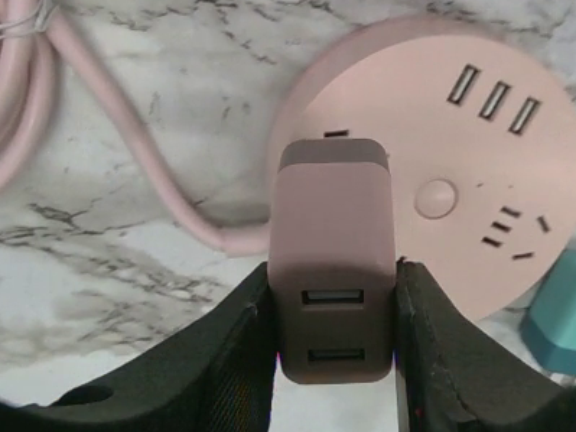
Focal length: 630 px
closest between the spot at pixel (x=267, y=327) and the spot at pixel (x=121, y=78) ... The spot at pixel (x=267, y=327)
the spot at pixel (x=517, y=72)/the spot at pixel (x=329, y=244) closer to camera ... The spot at pixel (x=329, y=244)
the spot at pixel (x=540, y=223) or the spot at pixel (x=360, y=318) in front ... The spot at pixel (x=360, y=318)
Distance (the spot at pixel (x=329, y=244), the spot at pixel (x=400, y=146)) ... 0.078m
